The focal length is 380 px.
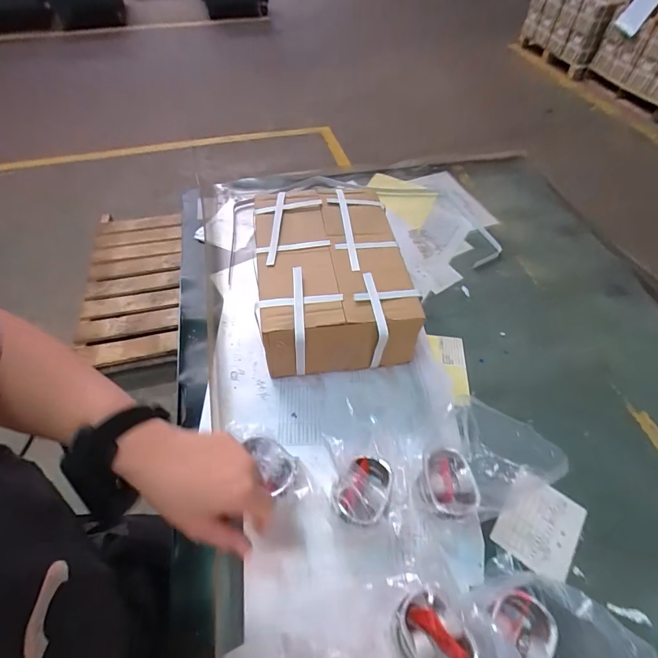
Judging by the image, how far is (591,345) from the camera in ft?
2.013

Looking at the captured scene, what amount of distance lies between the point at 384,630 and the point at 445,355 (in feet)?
1.210

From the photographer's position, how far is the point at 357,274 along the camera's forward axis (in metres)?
0.545

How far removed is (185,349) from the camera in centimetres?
59.5

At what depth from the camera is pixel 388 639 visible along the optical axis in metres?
0.382

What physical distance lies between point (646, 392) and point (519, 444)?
297mm

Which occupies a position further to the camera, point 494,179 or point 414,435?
point 494,179

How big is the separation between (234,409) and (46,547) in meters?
0.332

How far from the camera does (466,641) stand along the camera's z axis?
360 mm

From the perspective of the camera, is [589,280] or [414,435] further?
[589,280]

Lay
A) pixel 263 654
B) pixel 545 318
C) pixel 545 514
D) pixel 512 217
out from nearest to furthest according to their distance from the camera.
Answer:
pixel 263 654
pixel 545 514
pixel 545 318
pixel 512 217

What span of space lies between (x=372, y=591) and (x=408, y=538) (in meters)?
0.068

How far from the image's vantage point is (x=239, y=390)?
0.562 meters

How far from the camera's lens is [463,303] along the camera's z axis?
2.241ft

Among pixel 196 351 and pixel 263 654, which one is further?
pixel 196 351

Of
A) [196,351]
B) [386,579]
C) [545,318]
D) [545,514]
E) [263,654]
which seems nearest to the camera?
[263,654]

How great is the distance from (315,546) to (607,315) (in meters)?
0.595

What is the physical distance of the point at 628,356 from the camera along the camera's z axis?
595 mm

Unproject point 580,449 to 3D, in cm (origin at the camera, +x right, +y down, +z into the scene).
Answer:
(34.3, 16.4, 52.2)

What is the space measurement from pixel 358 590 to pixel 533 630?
17.5cm

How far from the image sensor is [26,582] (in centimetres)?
19.0

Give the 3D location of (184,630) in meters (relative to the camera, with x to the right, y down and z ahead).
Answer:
(-0.145, 0.304, 0.386)

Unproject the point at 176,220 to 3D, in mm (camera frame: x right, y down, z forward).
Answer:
(-717, -514, 1808)
